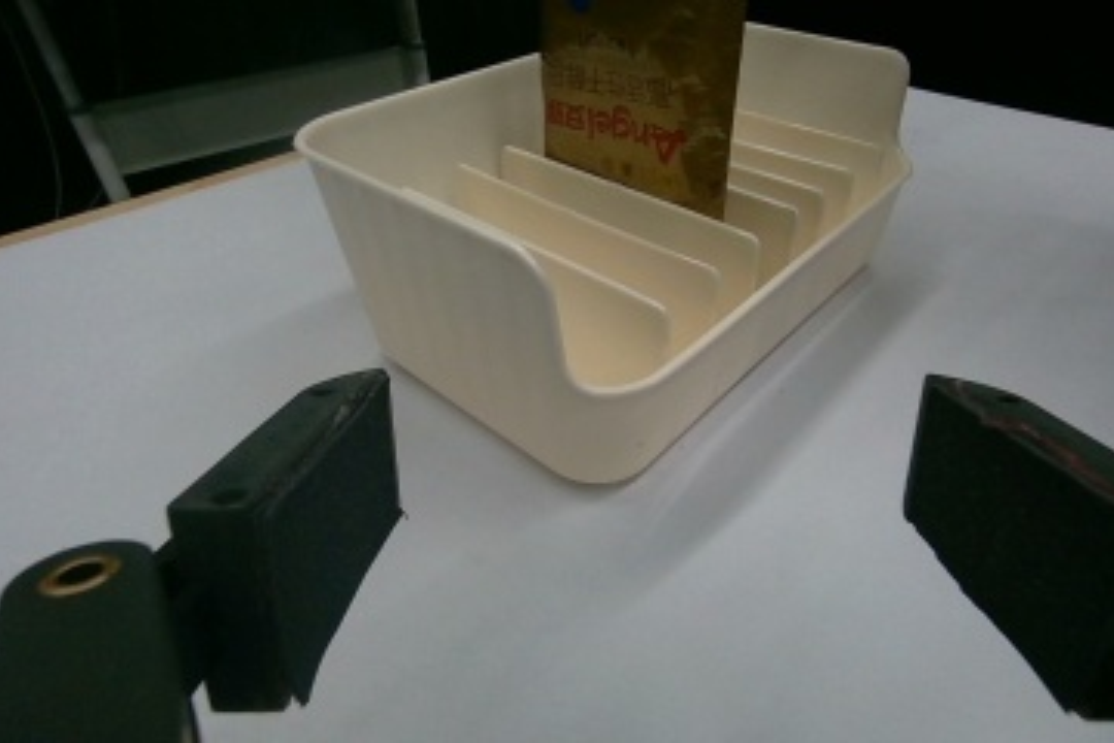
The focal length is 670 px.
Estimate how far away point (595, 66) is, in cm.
26.5
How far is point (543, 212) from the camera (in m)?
0.273
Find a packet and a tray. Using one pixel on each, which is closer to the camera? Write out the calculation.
Packet: pixel (645, 94), depth ≈ 25.9 cm
Tray: pixel (459, 292), depth ≈ 20.1 cm
Compare the depths: 20.1 < 25.9
Closer to the camera: tray
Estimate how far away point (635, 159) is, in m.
0.277
